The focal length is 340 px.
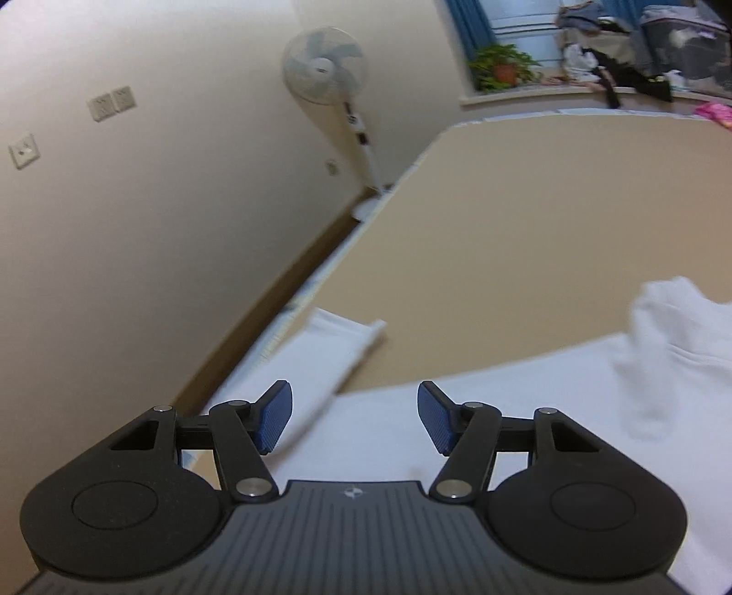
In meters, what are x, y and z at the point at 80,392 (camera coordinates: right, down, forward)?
(-0.955, 0.297, 0.880)

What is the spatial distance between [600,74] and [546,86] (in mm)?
342

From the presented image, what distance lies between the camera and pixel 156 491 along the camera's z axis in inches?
2.09

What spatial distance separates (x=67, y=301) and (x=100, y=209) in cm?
33.4

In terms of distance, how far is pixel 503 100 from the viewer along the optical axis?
149.7 cm

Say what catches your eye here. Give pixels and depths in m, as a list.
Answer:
- standing fan (325, 69): 1.413 m

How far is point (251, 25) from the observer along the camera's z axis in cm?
127.5

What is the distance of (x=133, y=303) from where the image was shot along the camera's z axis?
41.56 inches

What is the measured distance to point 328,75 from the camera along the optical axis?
4.738 feet

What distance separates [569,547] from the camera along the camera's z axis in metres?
0.039

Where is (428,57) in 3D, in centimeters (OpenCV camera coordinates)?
(39.6, -135.0, 147.5)

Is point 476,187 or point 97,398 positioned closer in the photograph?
point 476,187

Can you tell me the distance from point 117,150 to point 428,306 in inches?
48.06

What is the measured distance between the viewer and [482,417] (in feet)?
0.306

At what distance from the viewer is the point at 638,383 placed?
173 millimetres

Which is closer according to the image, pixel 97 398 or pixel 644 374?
pixel 644 374

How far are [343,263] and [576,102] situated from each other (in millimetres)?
1752

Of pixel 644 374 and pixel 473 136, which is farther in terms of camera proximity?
pixel 473 136
